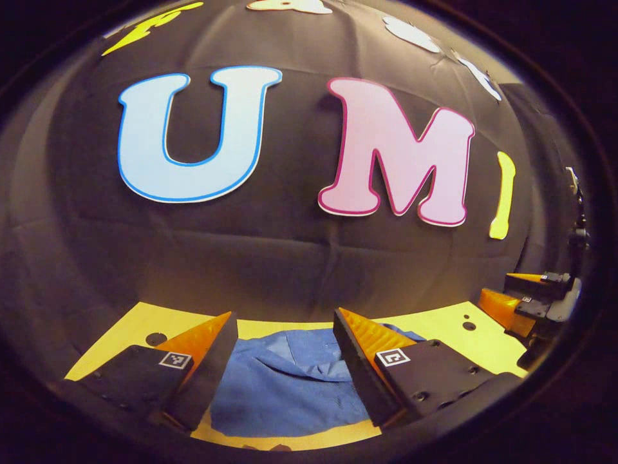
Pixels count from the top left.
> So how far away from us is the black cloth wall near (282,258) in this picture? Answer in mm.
398 mm.
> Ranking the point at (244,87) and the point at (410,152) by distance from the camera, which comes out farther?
The point at (410,152).
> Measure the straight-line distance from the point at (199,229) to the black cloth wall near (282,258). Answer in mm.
174 mm.
